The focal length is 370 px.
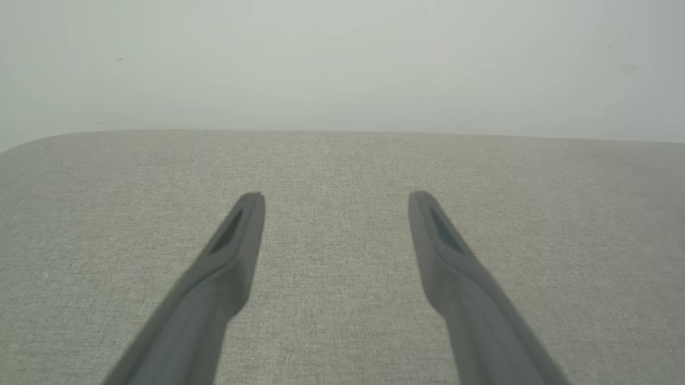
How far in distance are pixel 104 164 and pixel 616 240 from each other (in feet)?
1.592

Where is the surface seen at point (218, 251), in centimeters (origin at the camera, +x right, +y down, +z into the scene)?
(-2.8, 1.3, 8.3)

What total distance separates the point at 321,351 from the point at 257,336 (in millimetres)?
39

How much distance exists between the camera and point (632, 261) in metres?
0.278

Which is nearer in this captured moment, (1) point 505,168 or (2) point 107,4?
(1) point 505,168

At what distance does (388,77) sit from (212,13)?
0.948ft

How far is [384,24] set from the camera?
21.87 inches

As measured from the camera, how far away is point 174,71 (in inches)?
23.07

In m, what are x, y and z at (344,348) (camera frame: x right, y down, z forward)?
(0.001, 0.089, 0.214)

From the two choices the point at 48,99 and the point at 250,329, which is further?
the point at 48,99

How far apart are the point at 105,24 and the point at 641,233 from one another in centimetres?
72.0

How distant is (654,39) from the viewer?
58.1 centimetres

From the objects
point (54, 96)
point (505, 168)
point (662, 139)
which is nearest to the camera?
point (505, 168)

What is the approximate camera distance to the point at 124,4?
0.526m

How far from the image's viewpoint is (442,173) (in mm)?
376

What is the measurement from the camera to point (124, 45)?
0.559 meters

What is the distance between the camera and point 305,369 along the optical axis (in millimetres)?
204

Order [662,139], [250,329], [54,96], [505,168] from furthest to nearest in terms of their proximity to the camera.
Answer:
[662,139] → [54,96] → [505,168] → [250,329]

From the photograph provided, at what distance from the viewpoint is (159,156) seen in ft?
1.313

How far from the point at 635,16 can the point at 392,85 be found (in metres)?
0.408

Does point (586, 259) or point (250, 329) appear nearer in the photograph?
point (250, 329)

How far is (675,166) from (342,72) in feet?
1.529

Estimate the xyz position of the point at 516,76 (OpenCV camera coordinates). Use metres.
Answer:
(0.296, -0.199, 0.610)
